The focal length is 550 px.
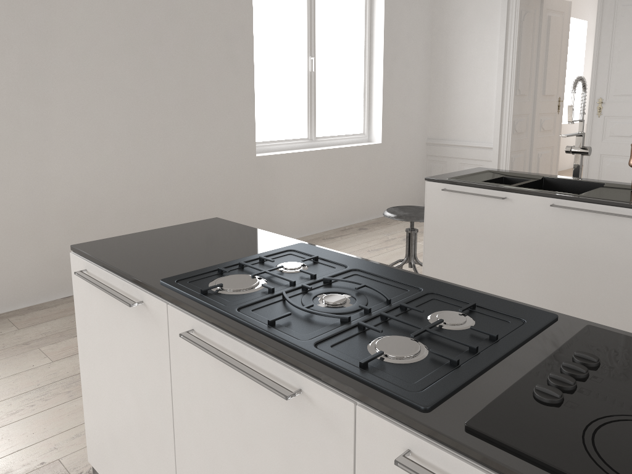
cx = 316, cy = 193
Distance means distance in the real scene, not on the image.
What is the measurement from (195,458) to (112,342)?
467mm

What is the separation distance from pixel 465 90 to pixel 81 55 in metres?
4.12

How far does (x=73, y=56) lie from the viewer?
3.59 m

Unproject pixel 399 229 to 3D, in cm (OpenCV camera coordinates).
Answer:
(85, 37, 556)

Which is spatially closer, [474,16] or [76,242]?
[76,242]

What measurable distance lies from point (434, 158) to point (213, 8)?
132 inches

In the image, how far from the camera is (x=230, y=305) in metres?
1.27

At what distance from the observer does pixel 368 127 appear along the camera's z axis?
19.9 feet

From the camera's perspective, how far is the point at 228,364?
3.65 ft

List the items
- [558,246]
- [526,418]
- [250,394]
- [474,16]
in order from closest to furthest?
[526,418]
[250,394]
[558,246]
[474,16]

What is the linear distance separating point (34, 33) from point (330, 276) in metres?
2.91

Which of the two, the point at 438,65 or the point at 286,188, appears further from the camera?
the point at 438,65

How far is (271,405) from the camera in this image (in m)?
1.09

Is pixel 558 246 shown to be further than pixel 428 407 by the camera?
Yes

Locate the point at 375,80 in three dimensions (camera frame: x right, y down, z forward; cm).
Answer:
(65, -123, 593)

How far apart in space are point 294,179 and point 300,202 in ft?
0.79

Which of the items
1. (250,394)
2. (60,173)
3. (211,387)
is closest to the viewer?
(250,394)

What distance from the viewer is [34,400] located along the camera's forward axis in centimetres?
248

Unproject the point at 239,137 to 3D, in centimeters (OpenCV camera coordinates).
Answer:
(-65, -47, 462)

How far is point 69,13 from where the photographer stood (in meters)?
3.54

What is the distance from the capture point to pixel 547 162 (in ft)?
21.4

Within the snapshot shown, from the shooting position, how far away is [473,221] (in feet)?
9.86

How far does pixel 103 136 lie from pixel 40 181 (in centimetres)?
51
